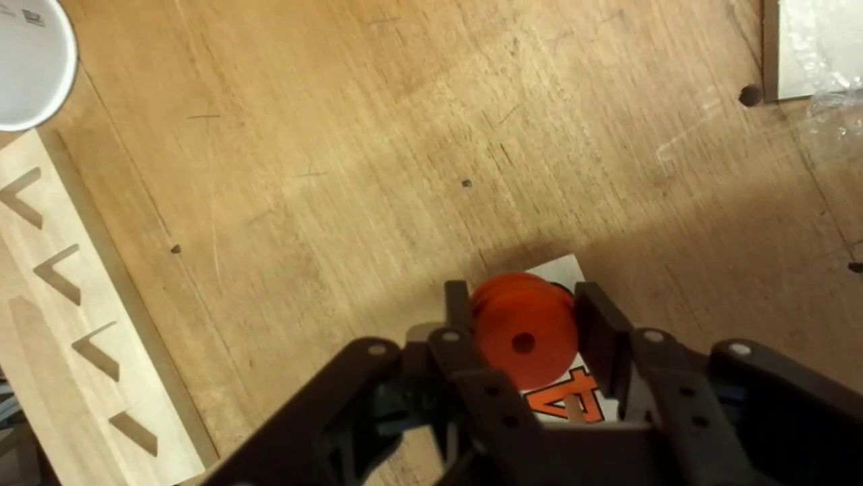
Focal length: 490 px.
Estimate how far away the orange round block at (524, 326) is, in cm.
15.9
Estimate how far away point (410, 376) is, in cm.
11.7
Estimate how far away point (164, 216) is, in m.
0.281
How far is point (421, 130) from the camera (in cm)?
25.0
